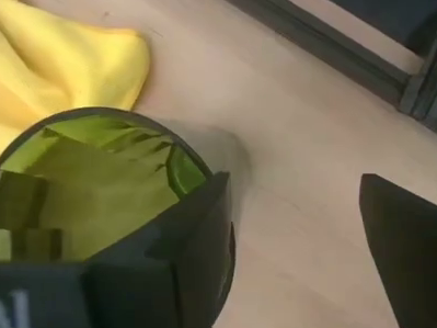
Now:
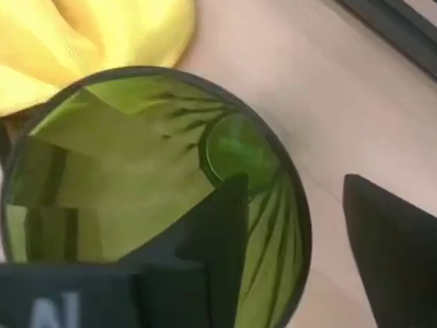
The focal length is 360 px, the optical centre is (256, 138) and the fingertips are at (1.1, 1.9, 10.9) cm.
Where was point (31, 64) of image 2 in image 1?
[9, 116]
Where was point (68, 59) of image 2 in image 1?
[40, 108]
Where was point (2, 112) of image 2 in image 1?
out of view
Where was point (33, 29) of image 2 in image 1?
[6, 84]
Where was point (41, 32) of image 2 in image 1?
[13, 86]
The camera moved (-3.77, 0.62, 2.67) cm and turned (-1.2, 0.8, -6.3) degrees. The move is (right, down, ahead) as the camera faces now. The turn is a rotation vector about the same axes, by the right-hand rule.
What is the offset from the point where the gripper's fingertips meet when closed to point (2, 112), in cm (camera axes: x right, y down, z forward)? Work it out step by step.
In image 1: out of view, so can't triangulate
Depth by eye: about 24.4 cm
Right of the camera: about -17.4 cm
Down from the camera: about -1.8 cm
Offset = (right, down, depth) - fingertips = (-17.4, -1.8, 24.4) - (1.1, 1.9, 10.9) = (-18.5, -3.7, 13.5) cm
If I closed now, would that point be between the fingertips? no
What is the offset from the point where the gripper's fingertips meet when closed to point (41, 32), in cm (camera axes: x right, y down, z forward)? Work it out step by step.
In image 1: (13, 86)
Lens distortion: small
Corrected for the turn = (13, 86) rotated by (1.2, -0.8, 6.3) degrees = (12, 51)
Shift in x = 12 - 41 = -29 px
Pixels from centre = 12 - 256 = -244 px
Depth = (focal length * move right - pixels from centre * move ahead) / shift = (360 * (-3.77) - (-244) * 2.67) / (-29) = (-1357.2 - (-651.48)) / (-29) = -705.72 / (-29) = 24.3 cm
Right of the camera: about -14.6 cm
Down from the camera: about -7.3 cm
Offset = (right, down, depth) - fingertips = (-14.6, -7.3, 24.3) - (1.1, 1.9, 10.9) = (-15.7, -9.2, 13.4) cm
If I closed now, would that point be between the fingertips? no
